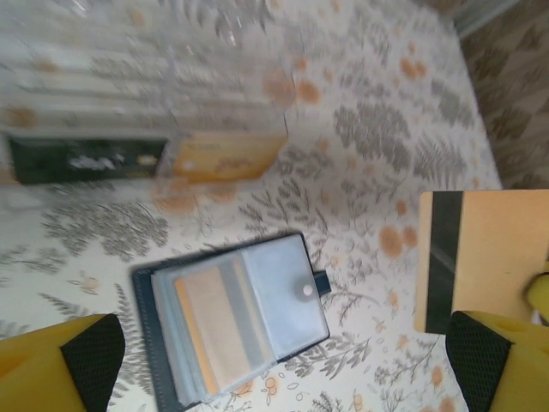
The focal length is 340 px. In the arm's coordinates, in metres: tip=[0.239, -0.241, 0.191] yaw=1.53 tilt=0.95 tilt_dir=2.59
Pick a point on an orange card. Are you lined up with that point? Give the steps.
Orange card: pixel (205, 325)
Where the gripper would land if lowered vertically: (143, 327)
Gap right in the picture ≈ 0.042 m
Gap up in the picture ≈ 0.001 m
Picture right, in the arm's axes = (cos(yaw), sin(yaw)) = (cos(1.53), sin(1.53)) = (0.041, 0.999)
Picture up, in the arm's axes = (-sin(yaw), cos(yaw)) = (-0.999, 0.041)
Move = gap right * picture right + gap up * picture up = 0.042 * (0.041, 0.999) + 0.001 * (-0.999, 0.041) = (0.001, 0.042) m
Goal = tip + move = (0.239, -0.241) + (0.001, 0.042) = (0.240, -0.199) m
Length of the move = sqrt(0.001^2 + 0.042^2) = 0.042 m
Lined up (within 0.02 m)? 0.042 >= 0.02, so no
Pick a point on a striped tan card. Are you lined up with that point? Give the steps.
Striped tan card: pixel (485, 270)
Where the gripper would land if lowered vertically: (143, 327)
Gap right in the picture ≈ 0.113 m
Gap up in the picture ≈ 0.024 m
Picture right, in the arm's axes = (cos(yaw), sin(yaw)) = (cos(1.53), sin(1.53)) = (0.041, 0.999)
Picture up, in the arm's axes = (-sin(yaw), cos(yaw)) = (-0.999, 0.041)
Move = gap right * picture right + gap up * picture up = 0.113 * (0.041, 0.999) + 0.024 * (-0.999, 0.041) = (-0.019, 0.114) m
Goal = tip + move = (0.239, -0.241) + (-0.019, 0.114) = (0.220, -0.127) m
Length of the move = sqrt((-0.019)^2 + 0.114^2) = 0.116 m
Lined up (within 0.02 m)? 0.116 >= 0.02, so no
